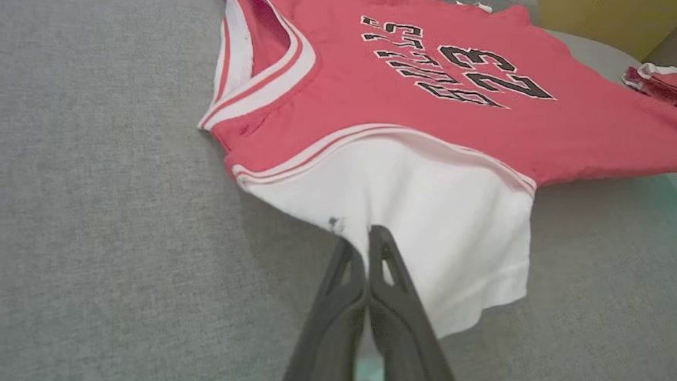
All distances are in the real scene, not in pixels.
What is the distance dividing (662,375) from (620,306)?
0.164ft

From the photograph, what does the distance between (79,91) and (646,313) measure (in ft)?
1.241

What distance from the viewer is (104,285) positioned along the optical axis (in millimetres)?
154

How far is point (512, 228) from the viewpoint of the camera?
15.6cm

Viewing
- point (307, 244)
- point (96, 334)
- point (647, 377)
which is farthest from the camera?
point (647, 377)

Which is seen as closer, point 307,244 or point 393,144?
point 393,144

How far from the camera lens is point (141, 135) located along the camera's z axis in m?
0.199

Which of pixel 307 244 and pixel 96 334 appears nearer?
pixel 96 334

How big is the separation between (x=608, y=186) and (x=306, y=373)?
0.334m

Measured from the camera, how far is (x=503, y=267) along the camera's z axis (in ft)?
0.501

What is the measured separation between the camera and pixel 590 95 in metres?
0.347

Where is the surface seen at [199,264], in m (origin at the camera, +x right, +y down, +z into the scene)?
(-0.061, 0.033, 0.169)

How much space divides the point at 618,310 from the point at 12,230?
33.3cm

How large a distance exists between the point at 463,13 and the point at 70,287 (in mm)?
459

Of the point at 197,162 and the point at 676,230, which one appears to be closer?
the point at 197,162

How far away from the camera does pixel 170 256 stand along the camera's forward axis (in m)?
0.167

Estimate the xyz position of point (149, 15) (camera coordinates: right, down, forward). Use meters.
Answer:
(-0.128, -0.119, 0.265)

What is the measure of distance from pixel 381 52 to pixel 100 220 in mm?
221

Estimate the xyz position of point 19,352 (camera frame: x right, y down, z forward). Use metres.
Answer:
(-0.113, 0.058, 0.133)

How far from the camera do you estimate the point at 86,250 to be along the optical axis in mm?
159

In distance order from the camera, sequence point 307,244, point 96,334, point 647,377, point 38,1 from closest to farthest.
point 96,334 → point 307,244 → point 647,377 → point 38,1

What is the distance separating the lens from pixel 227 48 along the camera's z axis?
0.834 feet

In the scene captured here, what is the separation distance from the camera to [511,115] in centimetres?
27.2
